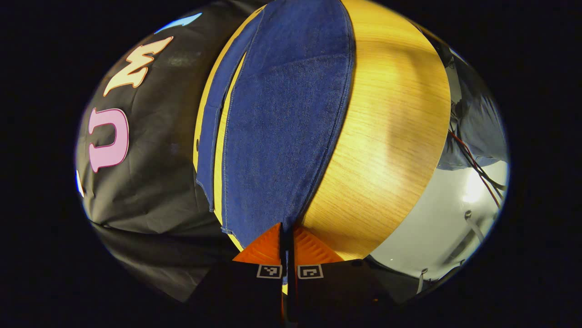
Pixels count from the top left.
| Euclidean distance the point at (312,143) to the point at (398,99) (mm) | 79 |
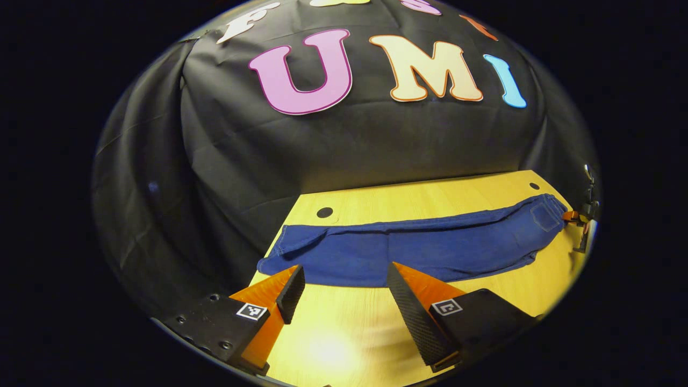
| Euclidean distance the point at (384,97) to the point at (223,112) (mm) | 530 |
